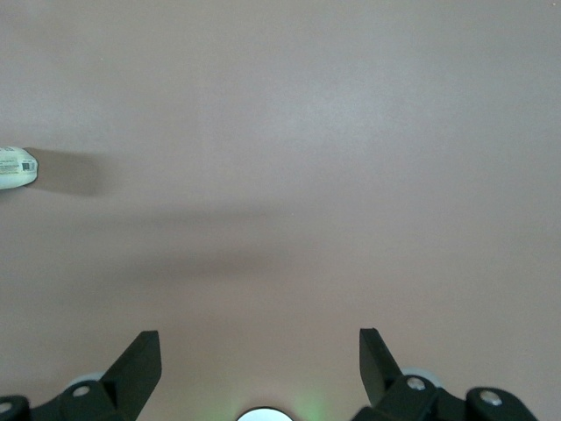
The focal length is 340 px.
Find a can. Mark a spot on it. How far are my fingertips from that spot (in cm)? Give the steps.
Where the fingertips would meet: at (260, 335), depth ≈ 16.4 cm
Can: at (15, 169), depth ≈ 58.1 cm
Forward = object depth − fingertip depth = 58.1 − 16.4 = 41.7 cm
Right of the fingertips ≈ -45.2 cm
Down from the fingertips ≈ -13.3 cm
Distance = √(forward² + right² + down²) = √(41.7² + (-45.2)² + (-13.3)²) = 62.9 cm
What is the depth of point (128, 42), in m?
0.60
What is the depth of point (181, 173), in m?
0.64
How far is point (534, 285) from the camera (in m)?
0.67
